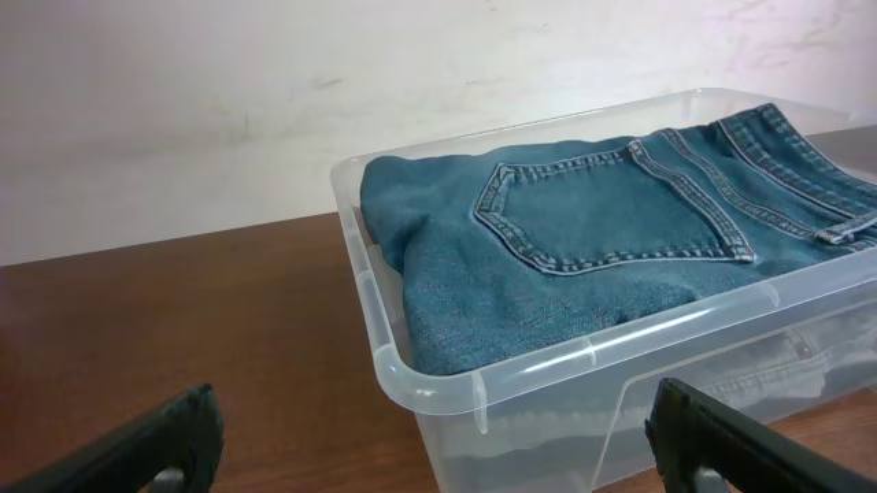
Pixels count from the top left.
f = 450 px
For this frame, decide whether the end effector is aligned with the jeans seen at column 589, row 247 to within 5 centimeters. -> nope
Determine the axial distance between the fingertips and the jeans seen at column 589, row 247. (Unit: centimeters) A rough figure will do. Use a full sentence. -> The axial distance from the jaws to the jeans seen at column 589, row 247 is 17 centimeters.
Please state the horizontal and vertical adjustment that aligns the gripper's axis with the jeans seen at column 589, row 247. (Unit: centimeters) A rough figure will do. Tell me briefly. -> Go 9 centimeters right and 5 centimeters down.
